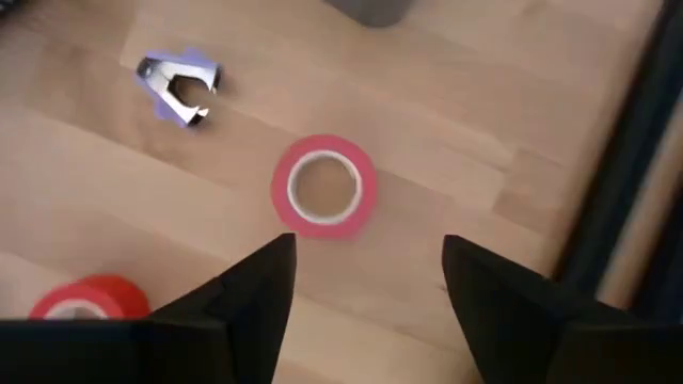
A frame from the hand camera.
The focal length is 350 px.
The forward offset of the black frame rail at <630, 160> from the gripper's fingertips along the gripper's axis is 11 cm.
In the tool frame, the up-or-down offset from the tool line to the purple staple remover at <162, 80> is 4 cm up.
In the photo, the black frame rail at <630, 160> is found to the right of the gripper.
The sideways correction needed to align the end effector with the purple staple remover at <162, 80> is 12 cm left.
